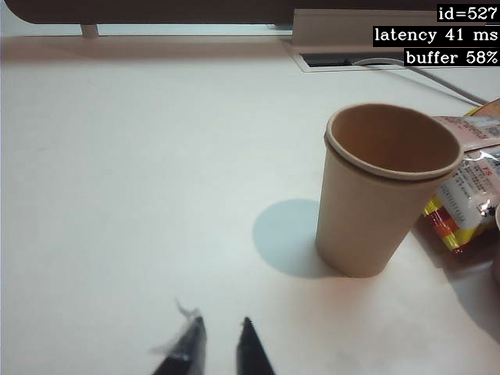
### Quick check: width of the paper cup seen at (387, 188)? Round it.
7 centimeters

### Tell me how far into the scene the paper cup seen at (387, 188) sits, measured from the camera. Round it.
18 centimeters

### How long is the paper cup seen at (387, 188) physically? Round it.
11 centimeters

